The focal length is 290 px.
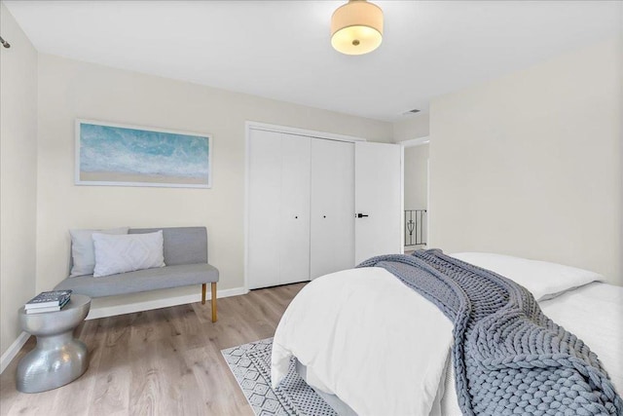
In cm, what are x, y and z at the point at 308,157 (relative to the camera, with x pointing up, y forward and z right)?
(68, 395, -5)

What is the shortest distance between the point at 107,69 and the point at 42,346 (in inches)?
93.2

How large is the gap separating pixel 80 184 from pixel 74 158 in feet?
0.77

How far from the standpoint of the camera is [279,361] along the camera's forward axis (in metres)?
1.66

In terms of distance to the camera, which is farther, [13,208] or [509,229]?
[509,229]

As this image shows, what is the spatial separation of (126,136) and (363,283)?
2661mm

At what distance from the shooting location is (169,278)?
245 centimetres

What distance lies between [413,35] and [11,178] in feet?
9.93

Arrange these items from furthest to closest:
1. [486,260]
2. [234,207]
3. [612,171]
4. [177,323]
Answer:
[234,207]
[177,323]
[612,171]
[486,260]

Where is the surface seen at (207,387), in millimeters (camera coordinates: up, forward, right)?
(-1070, 1751, -619)

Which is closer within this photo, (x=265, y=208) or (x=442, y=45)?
(x=442, y=45)

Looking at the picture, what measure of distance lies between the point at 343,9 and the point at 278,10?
53 centimetres

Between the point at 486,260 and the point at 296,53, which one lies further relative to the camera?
the point at 296,53

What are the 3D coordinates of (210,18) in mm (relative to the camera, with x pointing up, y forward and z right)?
(1302, 2021, -695)

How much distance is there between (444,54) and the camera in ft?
8.08

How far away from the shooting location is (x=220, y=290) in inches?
131

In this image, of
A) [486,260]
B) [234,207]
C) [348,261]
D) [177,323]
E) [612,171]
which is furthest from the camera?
[348,261]

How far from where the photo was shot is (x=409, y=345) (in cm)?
104

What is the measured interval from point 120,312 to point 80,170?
137 centimetres

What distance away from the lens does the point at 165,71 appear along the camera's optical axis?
2.86m

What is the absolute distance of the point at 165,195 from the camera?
3.01 m

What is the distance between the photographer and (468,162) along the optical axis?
310cm

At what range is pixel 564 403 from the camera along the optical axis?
67cm
